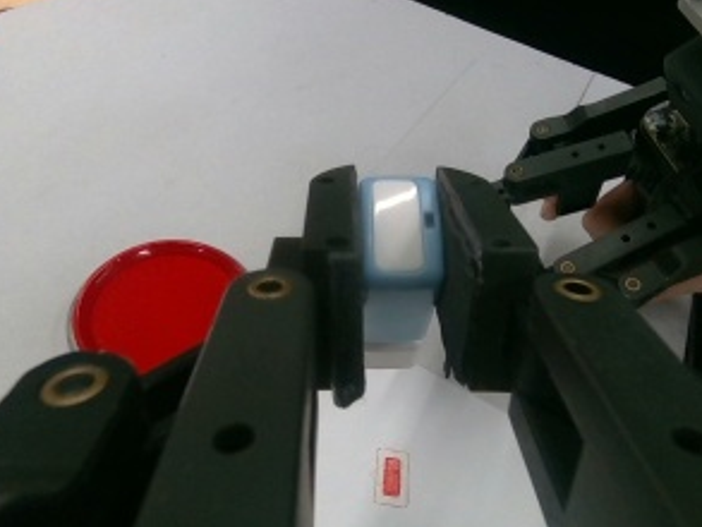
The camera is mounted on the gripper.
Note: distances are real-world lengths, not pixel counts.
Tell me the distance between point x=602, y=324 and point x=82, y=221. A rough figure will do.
0.26 m
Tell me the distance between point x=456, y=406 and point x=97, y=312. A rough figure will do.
0.16 m
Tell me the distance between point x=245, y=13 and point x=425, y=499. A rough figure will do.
0.38 m
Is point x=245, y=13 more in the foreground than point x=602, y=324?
No
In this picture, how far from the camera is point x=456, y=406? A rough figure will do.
0.23 m
